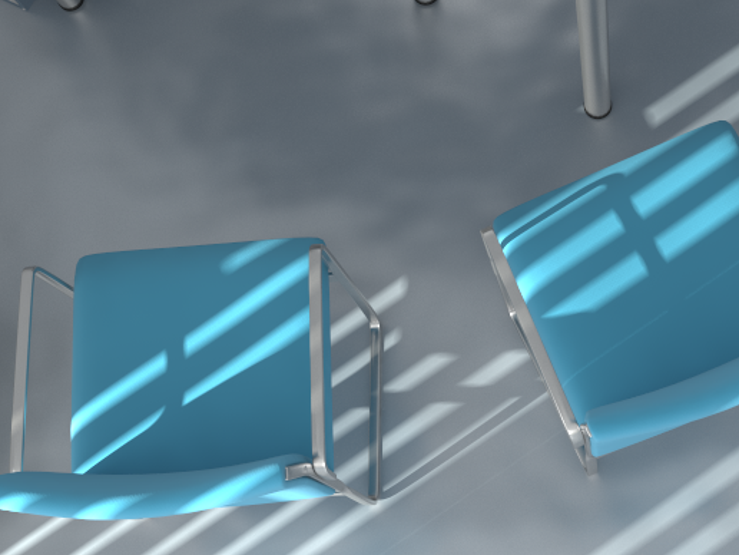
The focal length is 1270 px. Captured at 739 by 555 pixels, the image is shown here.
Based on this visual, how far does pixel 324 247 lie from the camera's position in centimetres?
224

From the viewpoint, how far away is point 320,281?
2193mm

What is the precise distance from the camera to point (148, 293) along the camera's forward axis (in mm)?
2405

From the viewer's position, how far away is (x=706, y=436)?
8.26 ft

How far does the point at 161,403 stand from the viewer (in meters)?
2.35

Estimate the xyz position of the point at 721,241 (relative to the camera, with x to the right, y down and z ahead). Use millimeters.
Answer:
(627, -65, 2221)

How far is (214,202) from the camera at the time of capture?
288cm

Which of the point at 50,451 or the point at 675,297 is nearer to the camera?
the point at 675,297

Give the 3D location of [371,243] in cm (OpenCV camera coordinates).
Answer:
(1, -7, 278)

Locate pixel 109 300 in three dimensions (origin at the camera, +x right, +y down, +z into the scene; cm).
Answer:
(-48, 4, 241)

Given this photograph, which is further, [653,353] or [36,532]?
[36,532]

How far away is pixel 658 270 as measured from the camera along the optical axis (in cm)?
223

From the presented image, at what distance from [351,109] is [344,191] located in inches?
7.7

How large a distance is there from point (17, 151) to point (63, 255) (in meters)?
0.29

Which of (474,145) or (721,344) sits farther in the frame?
(474,145)

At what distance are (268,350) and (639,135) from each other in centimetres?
97

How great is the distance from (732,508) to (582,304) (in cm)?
59

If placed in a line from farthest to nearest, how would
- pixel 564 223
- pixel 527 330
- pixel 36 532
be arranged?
pixel 36 532 → pixel 564 223 → pixel 527 330

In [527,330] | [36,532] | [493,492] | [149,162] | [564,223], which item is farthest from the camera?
[149,162]

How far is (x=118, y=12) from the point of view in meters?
3.07

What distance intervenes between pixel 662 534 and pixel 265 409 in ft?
2.74

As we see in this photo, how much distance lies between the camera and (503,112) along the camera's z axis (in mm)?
2811

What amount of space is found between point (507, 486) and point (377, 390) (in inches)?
13.5
